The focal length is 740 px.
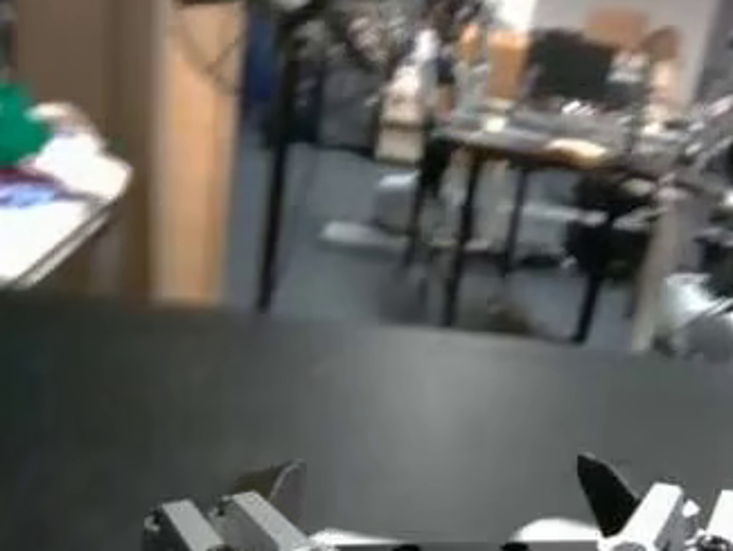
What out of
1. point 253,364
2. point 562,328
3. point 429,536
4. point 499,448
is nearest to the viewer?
point 429,536

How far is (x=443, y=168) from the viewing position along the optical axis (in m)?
3.943

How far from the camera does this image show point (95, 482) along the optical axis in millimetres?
391

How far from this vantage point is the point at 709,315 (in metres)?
2.692

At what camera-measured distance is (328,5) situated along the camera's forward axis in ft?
4.162

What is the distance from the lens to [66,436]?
1.399 feet

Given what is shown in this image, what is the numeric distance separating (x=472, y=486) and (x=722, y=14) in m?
7.043

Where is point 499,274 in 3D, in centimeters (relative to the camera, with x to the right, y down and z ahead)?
(65.4, -0.4, 358.9)

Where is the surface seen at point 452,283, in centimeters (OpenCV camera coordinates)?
(28.9, 2.7, 246.3)

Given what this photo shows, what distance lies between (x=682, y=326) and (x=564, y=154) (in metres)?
1.131

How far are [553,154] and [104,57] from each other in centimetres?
120.1

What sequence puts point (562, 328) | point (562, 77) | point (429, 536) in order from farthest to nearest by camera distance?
1. point (562, 77)
2. point (562, 328)
3. point (429, 536)

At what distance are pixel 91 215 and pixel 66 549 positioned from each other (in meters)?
0.607

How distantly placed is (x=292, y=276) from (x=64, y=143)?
2207mm

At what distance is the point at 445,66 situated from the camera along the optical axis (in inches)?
165.35

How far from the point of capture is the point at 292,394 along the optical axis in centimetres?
50.4

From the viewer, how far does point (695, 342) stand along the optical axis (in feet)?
9.005

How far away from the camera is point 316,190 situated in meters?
4.575

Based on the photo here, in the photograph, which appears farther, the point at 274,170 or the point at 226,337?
the point at 274,170

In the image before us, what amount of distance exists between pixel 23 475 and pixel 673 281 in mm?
2830

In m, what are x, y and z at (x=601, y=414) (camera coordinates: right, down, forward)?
(0.173, 0.102, 0.533)

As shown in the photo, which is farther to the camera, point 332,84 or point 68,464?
point 332,84

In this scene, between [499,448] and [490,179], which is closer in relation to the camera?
[499,448]
